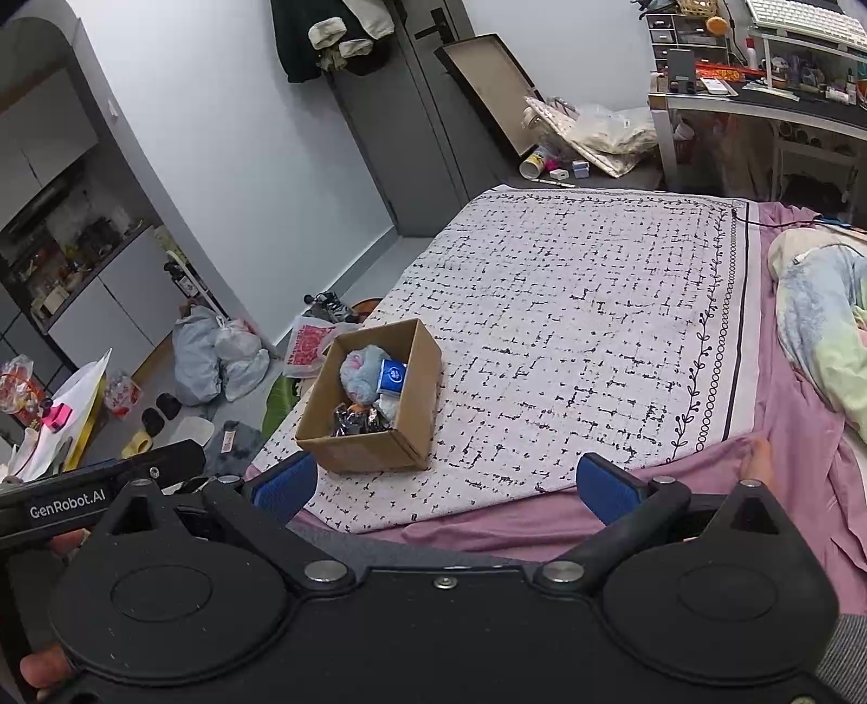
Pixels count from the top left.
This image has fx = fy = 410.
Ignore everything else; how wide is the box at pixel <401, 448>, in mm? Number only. 181
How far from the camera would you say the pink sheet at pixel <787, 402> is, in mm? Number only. 344
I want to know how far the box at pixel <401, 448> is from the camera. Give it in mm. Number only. 470
